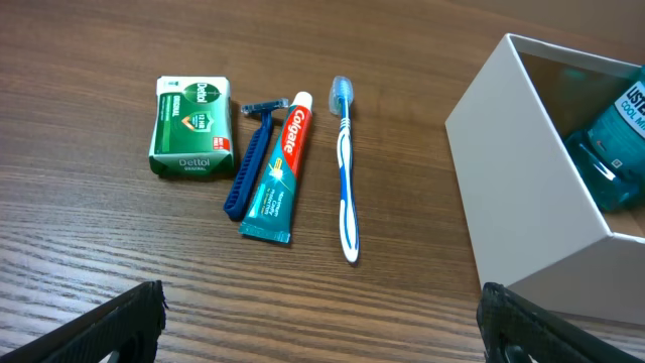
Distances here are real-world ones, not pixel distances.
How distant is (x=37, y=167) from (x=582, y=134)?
0.457m

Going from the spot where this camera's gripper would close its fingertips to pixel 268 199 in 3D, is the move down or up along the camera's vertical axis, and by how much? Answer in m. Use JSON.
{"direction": "up", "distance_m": 0.022}

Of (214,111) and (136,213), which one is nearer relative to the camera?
(136,213)

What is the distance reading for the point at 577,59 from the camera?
26.3 centimetres

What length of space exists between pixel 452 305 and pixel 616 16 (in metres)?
0.635

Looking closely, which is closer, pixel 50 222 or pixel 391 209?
pixel 50 222

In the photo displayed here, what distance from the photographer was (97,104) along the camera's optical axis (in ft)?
0.886

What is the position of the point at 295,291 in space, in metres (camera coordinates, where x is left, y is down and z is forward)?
(0.018, 0.071, 0.212)

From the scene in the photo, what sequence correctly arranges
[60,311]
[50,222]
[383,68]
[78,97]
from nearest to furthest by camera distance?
[60,311]
[50,222]
[78,97]
[383,68]

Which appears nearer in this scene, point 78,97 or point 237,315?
point 237,315

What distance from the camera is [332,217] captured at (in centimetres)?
25.1

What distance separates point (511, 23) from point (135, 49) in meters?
0.563

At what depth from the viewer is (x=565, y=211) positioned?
172 mm

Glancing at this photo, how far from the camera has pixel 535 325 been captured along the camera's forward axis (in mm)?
70

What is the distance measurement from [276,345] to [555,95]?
307 mm

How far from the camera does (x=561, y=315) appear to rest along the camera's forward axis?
0.780 ft

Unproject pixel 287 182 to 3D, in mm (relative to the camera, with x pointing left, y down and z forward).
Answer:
(27, 0, 243)

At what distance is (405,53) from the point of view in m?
0.416

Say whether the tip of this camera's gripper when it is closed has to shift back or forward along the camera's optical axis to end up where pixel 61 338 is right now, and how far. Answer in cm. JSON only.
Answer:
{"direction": "back", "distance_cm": 3.3}

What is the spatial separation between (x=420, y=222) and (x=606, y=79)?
0.201 meters

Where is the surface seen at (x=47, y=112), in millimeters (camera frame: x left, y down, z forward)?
(218, -55, 256)

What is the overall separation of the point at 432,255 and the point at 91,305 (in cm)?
22.5

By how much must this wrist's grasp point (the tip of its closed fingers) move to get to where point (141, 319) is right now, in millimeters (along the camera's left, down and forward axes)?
(46, 2, -12)

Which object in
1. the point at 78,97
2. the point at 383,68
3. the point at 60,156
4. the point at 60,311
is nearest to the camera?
the point at 60,311

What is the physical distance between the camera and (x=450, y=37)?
18.38 inches

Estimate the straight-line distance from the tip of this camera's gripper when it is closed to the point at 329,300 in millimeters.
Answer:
126

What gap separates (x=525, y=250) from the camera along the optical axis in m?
0.196
